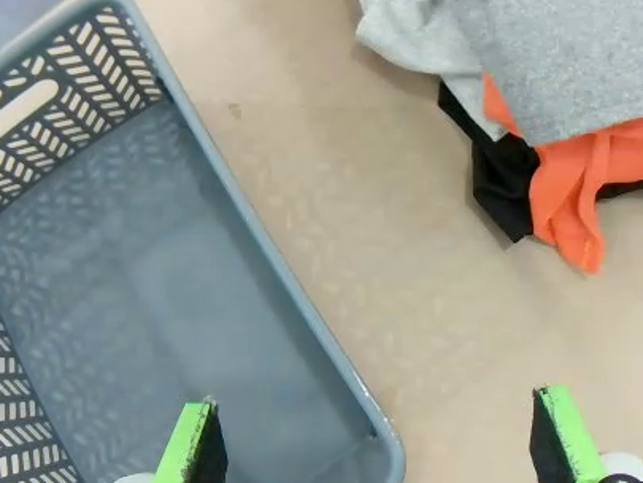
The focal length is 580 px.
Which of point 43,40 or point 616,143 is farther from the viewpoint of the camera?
point 616,143

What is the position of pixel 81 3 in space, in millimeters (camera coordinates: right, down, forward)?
(-137, -133, 288)

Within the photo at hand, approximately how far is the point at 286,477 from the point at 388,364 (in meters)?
0.099

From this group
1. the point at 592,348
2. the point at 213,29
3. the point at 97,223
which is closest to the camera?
the point at 592,348

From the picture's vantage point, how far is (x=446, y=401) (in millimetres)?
356

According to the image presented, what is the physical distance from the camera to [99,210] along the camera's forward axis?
39.4cm

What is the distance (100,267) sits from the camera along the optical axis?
0.386 metres

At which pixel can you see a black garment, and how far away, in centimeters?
(489,183), 35.7 centimeters

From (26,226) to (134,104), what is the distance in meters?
0.124

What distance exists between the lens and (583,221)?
33.9 centimetres

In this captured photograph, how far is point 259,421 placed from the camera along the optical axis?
359 mm

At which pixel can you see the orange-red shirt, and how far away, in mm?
[562,167], 327 mm

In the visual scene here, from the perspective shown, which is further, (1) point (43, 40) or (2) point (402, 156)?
(2) point (402, 156)

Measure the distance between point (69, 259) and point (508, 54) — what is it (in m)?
0.321

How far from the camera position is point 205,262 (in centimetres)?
38.1

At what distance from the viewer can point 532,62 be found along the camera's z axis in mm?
284

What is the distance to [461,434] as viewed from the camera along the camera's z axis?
1.153ft

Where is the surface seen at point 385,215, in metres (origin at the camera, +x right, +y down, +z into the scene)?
(0.042, -0.017, 0.382)

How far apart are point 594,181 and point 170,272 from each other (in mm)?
282
